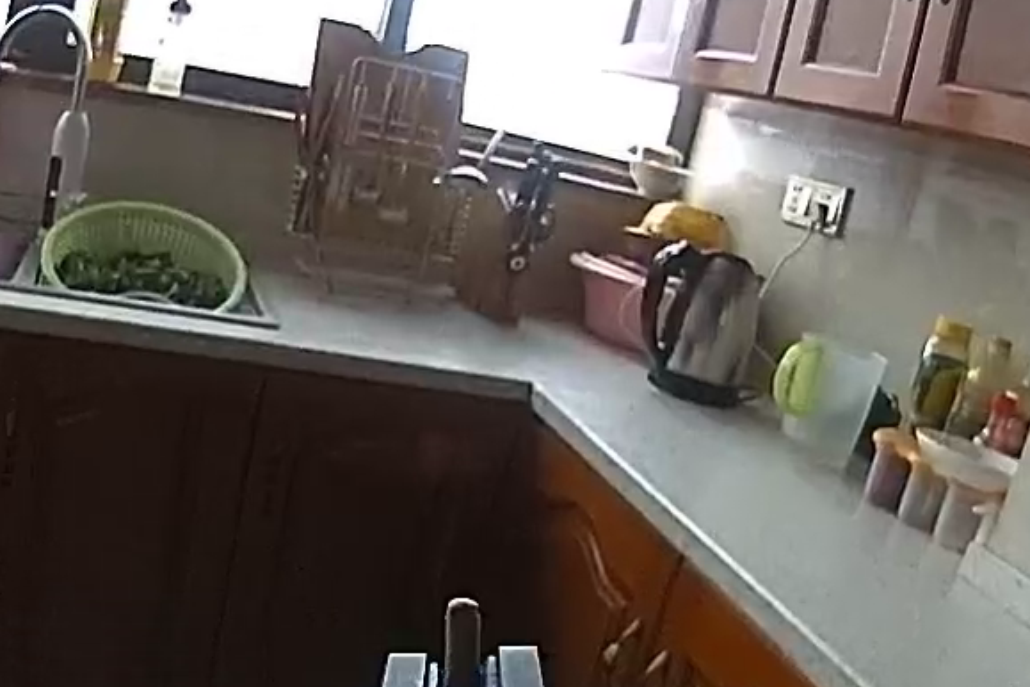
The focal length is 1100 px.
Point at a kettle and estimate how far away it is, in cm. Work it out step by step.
Position in the image: (694, 298)
Edges: (640, 313), (756, 332)
Apparent size = √((756 - 640)² + (332 - 313)²) = 118 px
Physical size ≈ 18.3 cm
Distance from the camera = focal length · physical size / apparent size = 1100 · 18.3 / 118 = 170.6 cm
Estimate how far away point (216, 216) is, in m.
1.83
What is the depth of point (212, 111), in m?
1.80
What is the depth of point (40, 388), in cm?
131.9
